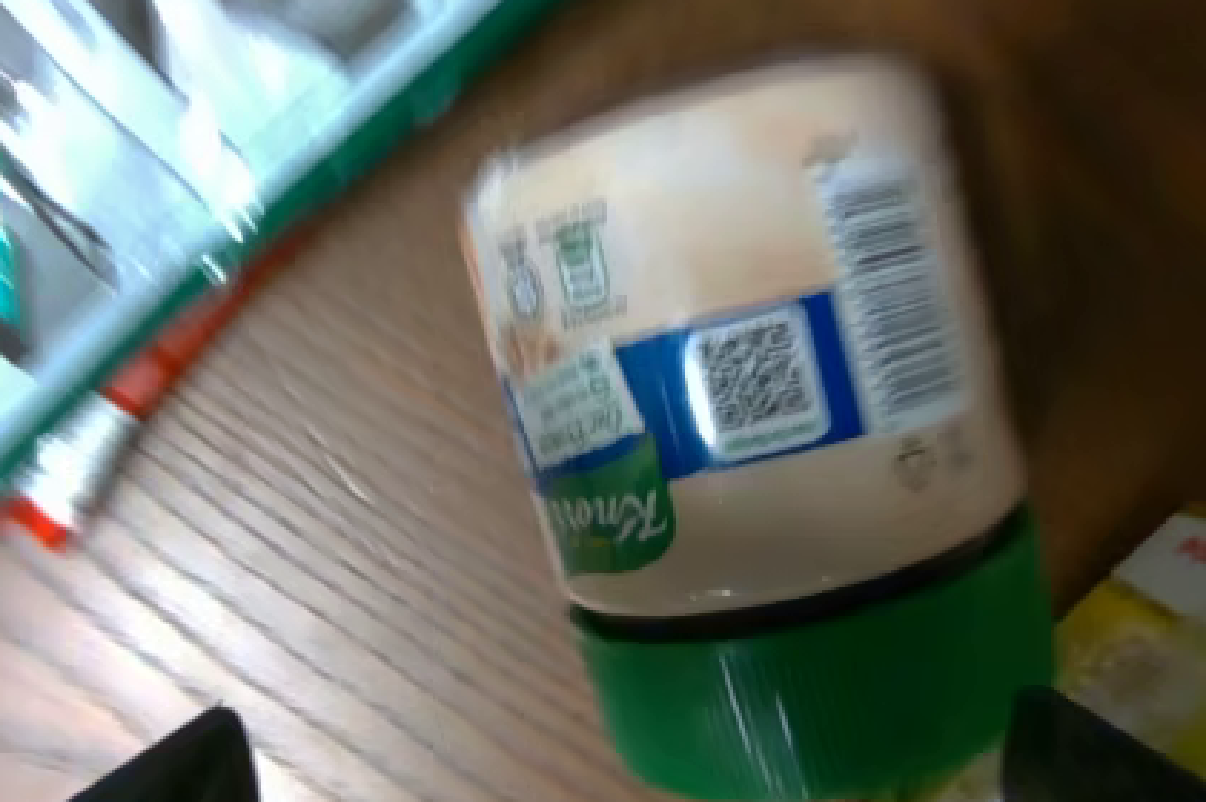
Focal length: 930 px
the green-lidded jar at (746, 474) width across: 2.3 in.
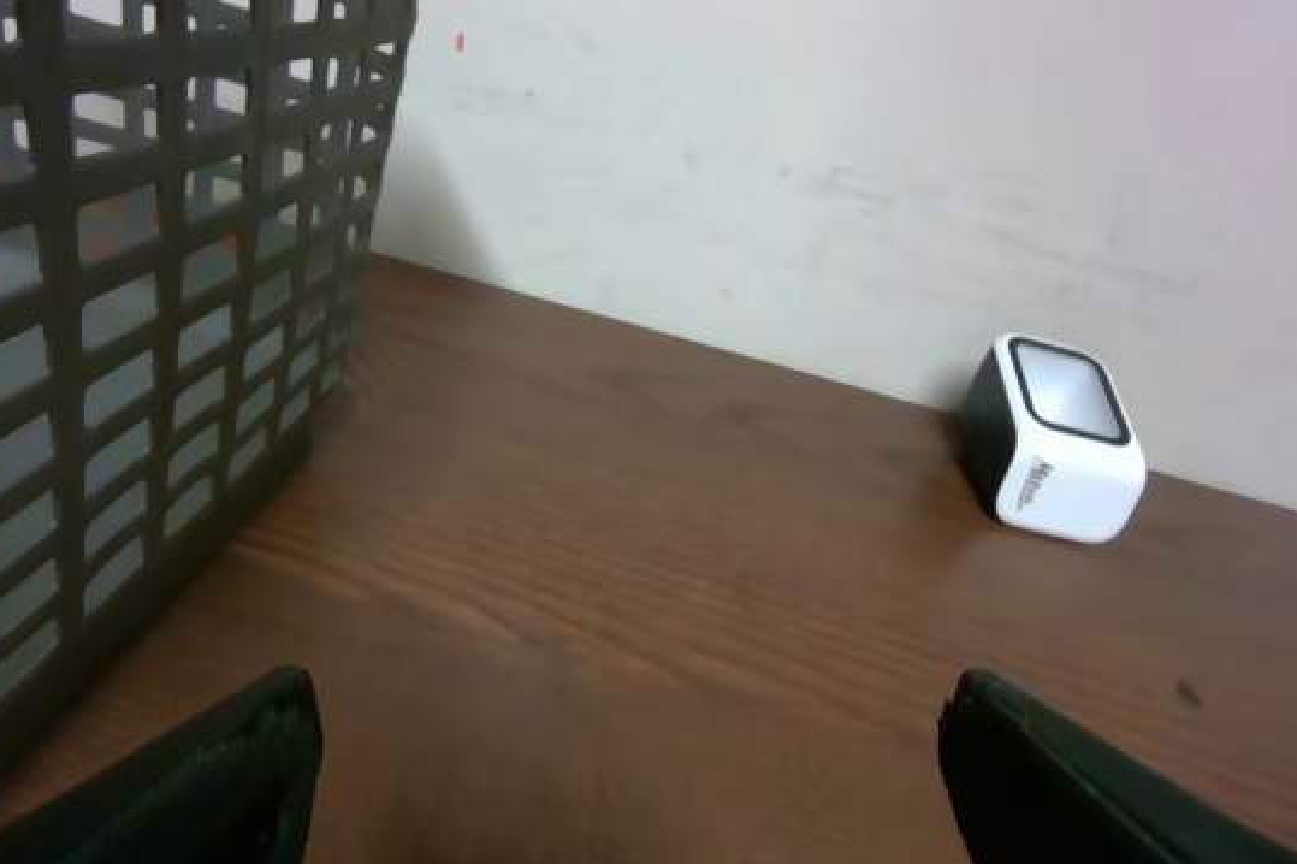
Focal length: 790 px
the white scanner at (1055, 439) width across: 4.8 in.
